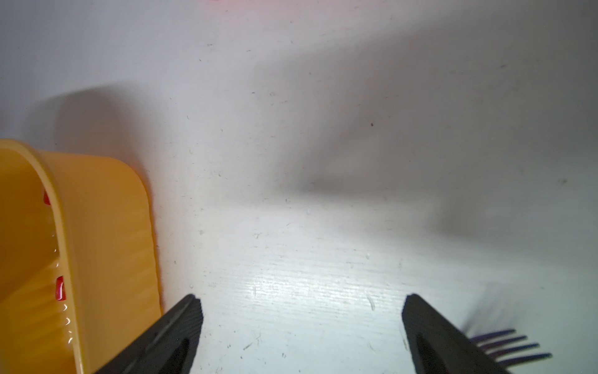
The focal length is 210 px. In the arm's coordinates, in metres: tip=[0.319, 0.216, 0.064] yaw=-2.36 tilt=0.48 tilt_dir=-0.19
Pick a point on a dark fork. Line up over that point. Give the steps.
Dark fork: at (507, 351)
Where the gripper would land: (322, 257)
Offset right in the image ≈ 0.108 m
Offset up in the image ≈ -0.040 m
Image right, in the arm's axes = (cos(yaw), sin(yaw)) = (cos(-2.36), sin(-2.36)) = (-0.710, -0.704)
Image up, in the arm's axes = (-sin(yaw), cos(yaw)) = (0.704, -0.710)
Move = offset right · image right + offset up · image up = 0.108 · (-0.710, -0.704) + (-0.040) · (0.704, -0.710) = (-0.105, -0.048) m
New position = tip + move = (0.319, 0.216) + (-0.105, -0.048) = (0.214, 0.168) m
Distance to move = √((-0.105)² + (-0.048)²) = 0.115 m
Lined up already (within 0.02 m)? 0.115 ≥ 0.02, so no
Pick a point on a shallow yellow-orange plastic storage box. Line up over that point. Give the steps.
Shallow yellow-orange plastic storage box: at (84, 238)
Where the gripper would land: (322, 257)
Offset right in the image ≈ -0.133 m
Offset up in the image ≈ 0.018 m
Image right, in the arm's axes = (cos(yaw), sin(yaw)) = (cos(-2.36), sin(-2.36)) = (-0.710, -0.704)
Image up, in the arm's axes = (-sin(yaw), cos(yaw)) = (0.704, -0.710)
Move = offset right · image right + offset up · image up = -0.133 · (-0.710, -0.704) + 0.018 · (0.704, -0.710) = (0.107, 0.081) m
New position = tip + move = (0.319, 0.216) + (0.107, 0.081) = (0.426, 0.297) m
Distance to move = √(0.107² + 0.081²) = 0.134 m
Lined up already (within 0.02 m)? 0.134 ≥ 0.02, so no
